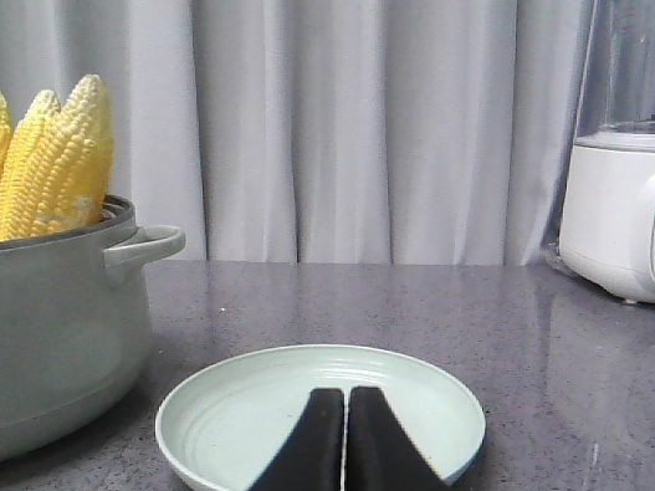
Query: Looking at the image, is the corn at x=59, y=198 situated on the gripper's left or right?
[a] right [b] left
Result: [b] left
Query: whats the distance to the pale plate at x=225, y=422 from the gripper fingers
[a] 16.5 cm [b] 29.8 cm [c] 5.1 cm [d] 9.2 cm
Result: [b] 29.8 cm
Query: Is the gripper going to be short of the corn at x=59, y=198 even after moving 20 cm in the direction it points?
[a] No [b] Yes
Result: [b] Yes
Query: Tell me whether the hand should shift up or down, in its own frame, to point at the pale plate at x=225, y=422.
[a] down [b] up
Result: [a] down
